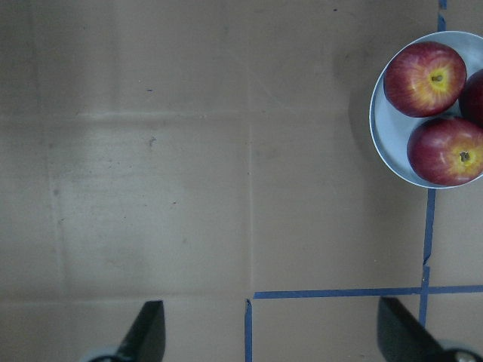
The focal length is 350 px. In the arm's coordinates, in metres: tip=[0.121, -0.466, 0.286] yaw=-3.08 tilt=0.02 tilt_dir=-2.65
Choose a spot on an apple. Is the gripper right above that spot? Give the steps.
Apple: at (425, 77)
Spot straight below the gripper: (251, 205)
Error right in the picture ≈ 0.176 m
Error up in the picture ≈ 0.141 m
Picture right, in the arm's axes = (cos(yaw), sin(yaw)) = (cos(-3.08), sin(-3.08)) = (-0.998, -0.062)
Picture up, in the arm's axes = (-sin(yaw), cos(yaw)) = (0.062, -0.998)
Move = error right × picture right + error up × picture up = 0.176 × (-0.998, -0.062) + 0.141 × (0.062, -0.998) = (-0.167, -0.152) m
Target = tip + move = (0.121, -0.466) + (-0.167, -0.152) = (-0.046, -0.618) m
Distance to move = √((-0.167)² + (-0.152)²) = 0.226 m
Lined up (within 0.02 m)? 0.226 ≥ 0.02, so no
